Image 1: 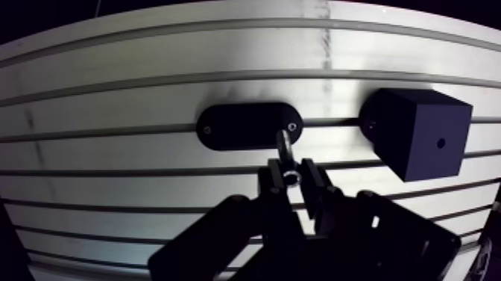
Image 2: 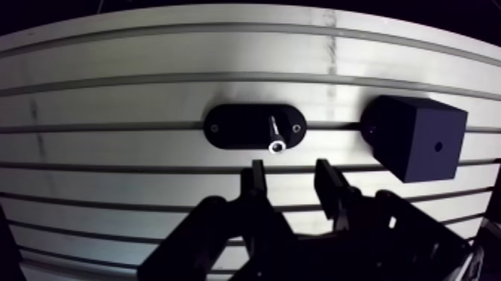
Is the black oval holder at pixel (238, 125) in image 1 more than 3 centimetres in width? yes
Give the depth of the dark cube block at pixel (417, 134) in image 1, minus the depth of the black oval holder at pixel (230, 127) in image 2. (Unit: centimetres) -6.7 centimetres
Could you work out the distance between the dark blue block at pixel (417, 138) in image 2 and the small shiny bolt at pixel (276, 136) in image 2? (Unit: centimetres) 13.5 centimetres
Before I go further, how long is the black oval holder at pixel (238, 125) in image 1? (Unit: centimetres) 10.6 centimetres
